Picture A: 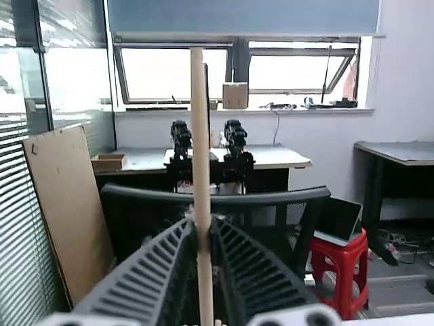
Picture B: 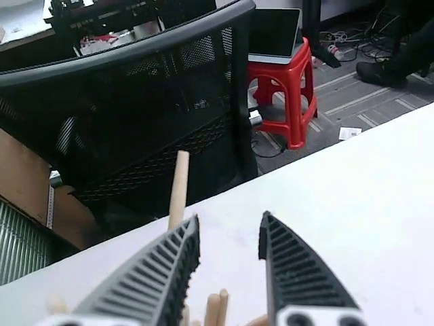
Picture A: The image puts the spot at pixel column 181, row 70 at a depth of 7.3 ft.
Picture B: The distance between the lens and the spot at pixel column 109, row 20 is 3.6 ft.
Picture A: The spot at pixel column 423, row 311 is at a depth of 5.3 ft.
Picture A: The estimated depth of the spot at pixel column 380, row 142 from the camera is 7.7 ft.
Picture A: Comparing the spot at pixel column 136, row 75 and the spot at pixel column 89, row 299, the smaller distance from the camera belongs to the spot at pixel column 89, row 299.
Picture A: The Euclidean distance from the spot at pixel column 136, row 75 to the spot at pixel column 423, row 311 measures 7.5 ft.
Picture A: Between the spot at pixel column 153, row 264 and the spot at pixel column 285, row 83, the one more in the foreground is the spot at pixel column 153, row 264.
